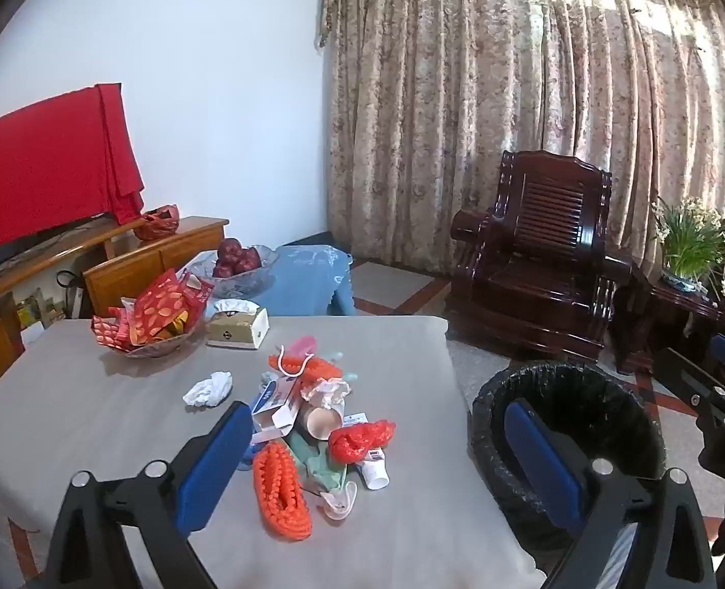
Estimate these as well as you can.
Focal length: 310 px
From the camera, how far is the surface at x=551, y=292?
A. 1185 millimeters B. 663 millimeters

A

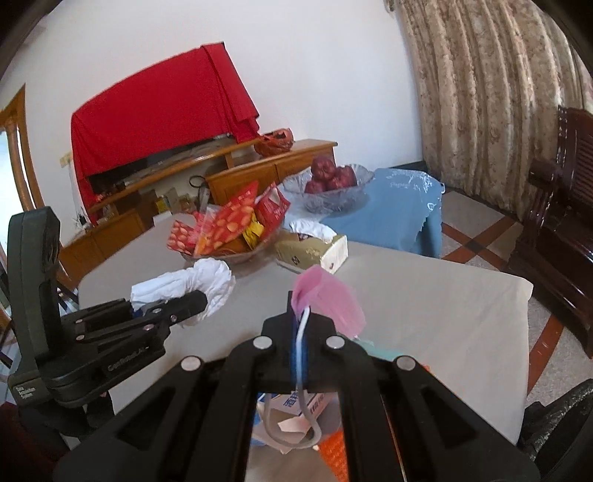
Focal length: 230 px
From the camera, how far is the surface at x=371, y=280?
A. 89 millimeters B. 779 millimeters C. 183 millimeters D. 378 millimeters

D

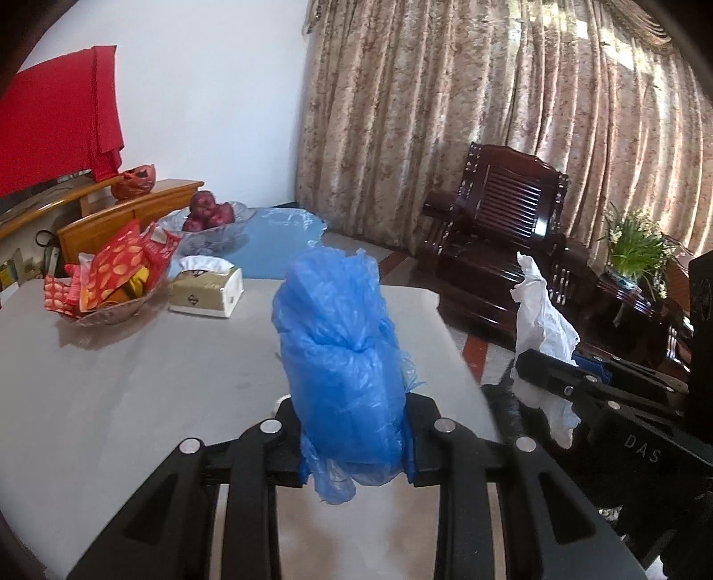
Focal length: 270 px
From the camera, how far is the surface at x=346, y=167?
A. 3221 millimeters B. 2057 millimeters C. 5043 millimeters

B

